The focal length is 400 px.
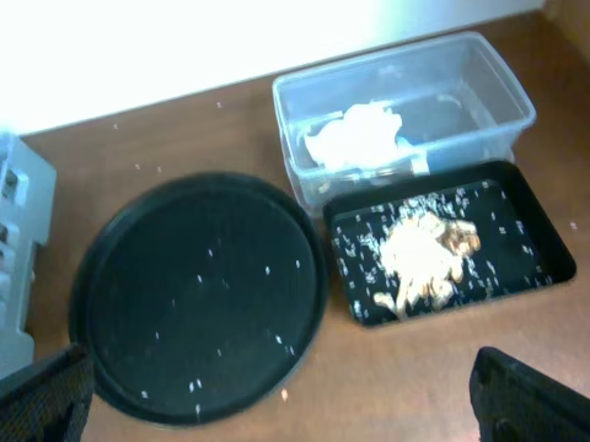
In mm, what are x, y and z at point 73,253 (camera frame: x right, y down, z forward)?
(-348, 51, 609)

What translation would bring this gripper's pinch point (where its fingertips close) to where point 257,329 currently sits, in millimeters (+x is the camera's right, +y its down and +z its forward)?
(-45, 106, 419)

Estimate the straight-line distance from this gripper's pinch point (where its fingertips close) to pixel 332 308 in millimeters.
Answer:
436

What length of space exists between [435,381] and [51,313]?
1.730 feet

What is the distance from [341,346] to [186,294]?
0.728ft

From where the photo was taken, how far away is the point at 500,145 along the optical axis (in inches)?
21.36

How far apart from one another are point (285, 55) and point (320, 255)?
403mm

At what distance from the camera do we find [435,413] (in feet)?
1.475

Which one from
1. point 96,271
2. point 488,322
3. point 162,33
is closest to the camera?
point 488,322

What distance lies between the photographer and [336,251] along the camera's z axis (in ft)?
1.822

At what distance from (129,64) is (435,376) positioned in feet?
2.215

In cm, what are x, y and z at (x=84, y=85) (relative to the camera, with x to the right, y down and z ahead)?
(-37.8, -24.4, 69.6)

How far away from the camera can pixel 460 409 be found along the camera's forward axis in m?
0.449

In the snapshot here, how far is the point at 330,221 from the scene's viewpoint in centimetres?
57.5

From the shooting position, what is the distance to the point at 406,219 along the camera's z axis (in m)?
0.567

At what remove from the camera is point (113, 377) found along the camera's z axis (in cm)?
50.3

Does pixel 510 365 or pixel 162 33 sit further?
pixel 162 33

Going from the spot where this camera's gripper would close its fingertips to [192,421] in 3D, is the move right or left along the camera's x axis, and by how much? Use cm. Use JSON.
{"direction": "left", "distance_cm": 11.7}

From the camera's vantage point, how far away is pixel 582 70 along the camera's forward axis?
2.183 feet

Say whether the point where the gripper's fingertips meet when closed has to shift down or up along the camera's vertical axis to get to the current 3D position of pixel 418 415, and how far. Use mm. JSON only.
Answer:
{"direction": "down", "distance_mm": 184}

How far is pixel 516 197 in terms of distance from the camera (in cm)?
55.7

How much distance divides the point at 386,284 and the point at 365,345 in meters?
0.084

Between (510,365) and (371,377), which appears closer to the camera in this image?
(510,365)

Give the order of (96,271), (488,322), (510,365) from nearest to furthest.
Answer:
(510,365), (488,322), (96,271)

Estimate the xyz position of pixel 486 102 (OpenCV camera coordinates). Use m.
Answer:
(0.286, -0.178, 0.606)

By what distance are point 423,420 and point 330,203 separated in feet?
0.955

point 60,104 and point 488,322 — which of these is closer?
point 488,322
